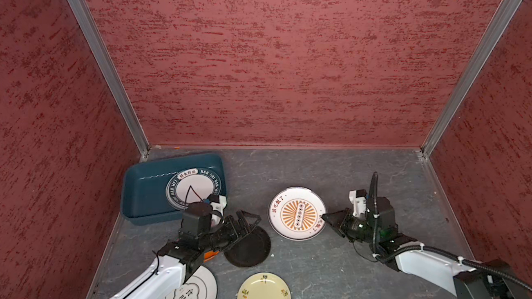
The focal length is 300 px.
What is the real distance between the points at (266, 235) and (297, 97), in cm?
50.9
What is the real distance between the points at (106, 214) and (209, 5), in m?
0.744
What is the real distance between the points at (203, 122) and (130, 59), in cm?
33.1
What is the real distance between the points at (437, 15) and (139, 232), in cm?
114.9
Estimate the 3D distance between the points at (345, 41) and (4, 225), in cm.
99.6
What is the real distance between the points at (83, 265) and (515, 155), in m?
1.284
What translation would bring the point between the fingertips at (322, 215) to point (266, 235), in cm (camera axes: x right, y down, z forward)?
-17.1, 7.3, 7.5
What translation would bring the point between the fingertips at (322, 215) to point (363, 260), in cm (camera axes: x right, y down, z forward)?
13.6, 14.6, 3.4
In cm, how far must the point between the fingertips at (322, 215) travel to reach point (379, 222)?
22.2
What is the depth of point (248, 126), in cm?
119.6
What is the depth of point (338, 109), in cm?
113.8
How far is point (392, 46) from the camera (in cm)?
94.5
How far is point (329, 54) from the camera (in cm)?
96.1
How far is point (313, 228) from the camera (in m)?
0.880
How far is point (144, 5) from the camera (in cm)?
85.2
